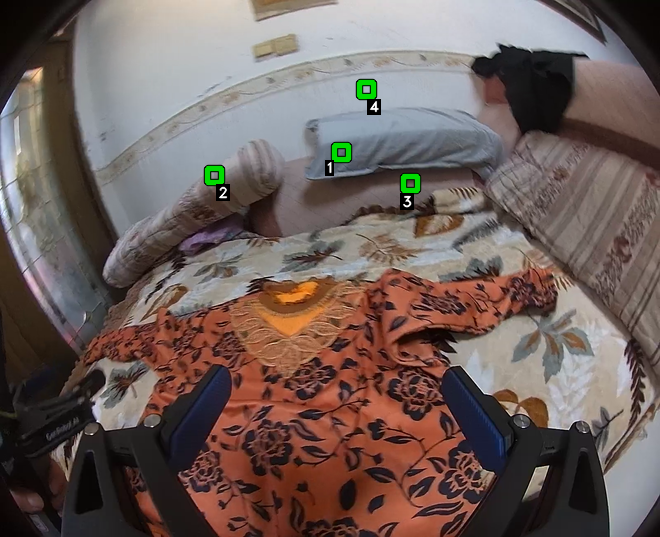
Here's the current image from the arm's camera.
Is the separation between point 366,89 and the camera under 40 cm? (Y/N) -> N
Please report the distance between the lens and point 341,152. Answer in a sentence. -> The camera is 58.1 cm from point 341,152.
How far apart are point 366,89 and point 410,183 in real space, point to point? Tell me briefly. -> Roughly 46.5 cm.
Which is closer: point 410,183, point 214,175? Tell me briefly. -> Point 214,175, it seems.
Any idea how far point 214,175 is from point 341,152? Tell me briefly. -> Looks like 33.4 cm.
